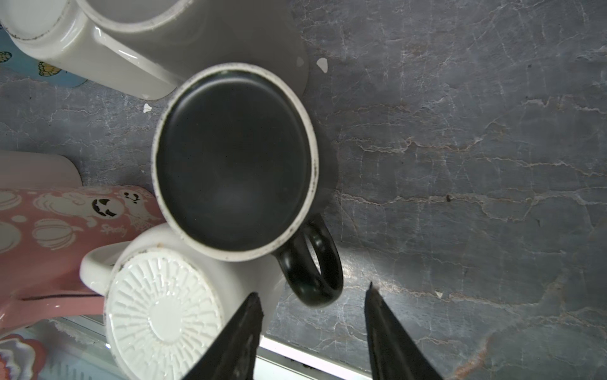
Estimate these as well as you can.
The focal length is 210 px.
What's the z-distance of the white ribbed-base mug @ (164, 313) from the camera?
11 centimetres.
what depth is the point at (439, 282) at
16 centimetres.
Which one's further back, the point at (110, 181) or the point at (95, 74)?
The point at (110, 181).
